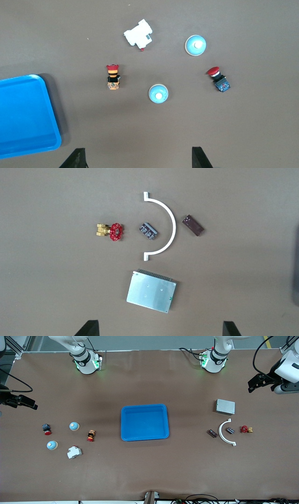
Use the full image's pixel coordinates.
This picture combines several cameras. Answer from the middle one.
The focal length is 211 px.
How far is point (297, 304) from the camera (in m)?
0.635
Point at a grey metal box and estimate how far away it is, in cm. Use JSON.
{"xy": [152, 292], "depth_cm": 62.1}
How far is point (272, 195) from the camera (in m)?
0.589
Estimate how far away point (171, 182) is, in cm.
60.2
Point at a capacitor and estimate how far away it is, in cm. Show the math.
Pixel: (192, 224)
Edges: (185, 217), (201, 233)
Size in the image = √((201 - 185)² + (233 - 217)²) = 23 px
True size ≈ 6.6 cm
Depth = focal length × true size / size in the image = 211 × 6.6 / 23 = 60.5 cm
